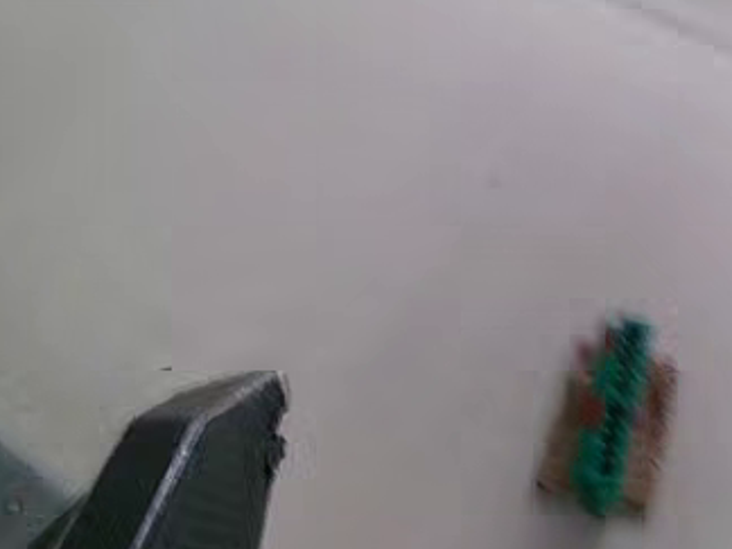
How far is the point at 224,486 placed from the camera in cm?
8.1

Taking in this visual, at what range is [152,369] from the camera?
8.63 inches

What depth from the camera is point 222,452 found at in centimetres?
8.1

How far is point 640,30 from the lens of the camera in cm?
25.0

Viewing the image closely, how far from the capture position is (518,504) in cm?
18.6

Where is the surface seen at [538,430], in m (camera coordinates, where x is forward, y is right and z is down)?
(0.194, 0.039, 0.035)

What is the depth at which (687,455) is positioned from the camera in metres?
0.184

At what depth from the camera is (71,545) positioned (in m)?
0.066

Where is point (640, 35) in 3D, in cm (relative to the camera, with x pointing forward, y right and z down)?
(25.0, 7.8, -6.8)

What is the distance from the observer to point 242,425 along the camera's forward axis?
0.287 feet

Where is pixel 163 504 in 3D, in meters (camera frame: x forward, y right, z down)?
(0.069, -0.016, 0.018)

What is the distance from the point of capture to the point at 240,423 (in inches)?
3.41
